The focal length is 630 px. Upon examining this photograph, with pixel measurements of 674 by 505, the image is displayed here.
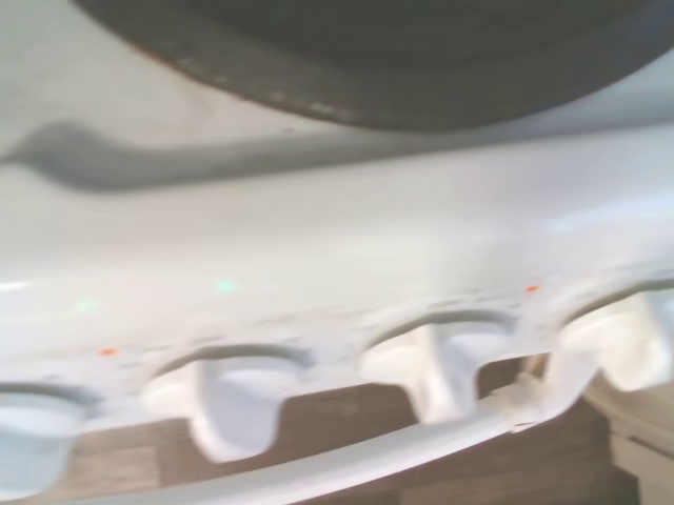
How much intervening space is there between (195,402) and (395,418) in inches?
38.51

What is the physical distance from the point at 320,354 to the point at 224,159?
7.2 cm

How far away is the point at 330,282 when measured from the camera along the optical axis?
0.164 meters

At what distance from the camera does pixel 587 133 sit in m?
0.169

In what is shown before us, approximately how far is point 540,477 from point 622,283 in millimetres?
1073

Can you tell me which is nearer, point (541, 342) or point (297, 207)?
point (297, 207)

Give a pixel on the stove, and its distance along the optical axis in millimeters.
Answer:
[337, 243], 153 millimeters

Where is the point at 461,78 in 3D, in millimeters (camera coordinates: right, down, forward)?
(29, -45, 160)

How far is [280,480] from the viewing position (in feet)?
0.972

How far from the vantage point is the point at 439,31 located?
164mm

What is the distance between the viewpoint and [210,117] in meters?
0.162

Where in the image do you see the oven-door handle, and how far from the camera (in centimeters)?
(316,467), 29.8 centimeters

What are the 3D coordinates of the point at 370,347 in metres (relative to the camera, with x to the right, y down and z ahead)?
(0.008, 0.029, 0.202)

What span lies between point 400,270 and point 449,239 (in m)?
0.016

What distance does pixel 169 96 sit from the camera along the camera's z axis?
0.160 meters

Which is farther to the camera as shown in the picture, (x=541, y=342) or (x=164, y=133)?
(x=541, y=342)

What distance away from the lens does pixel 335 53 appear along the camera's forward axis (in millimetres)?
157

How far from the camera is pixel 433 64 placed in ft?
0.526
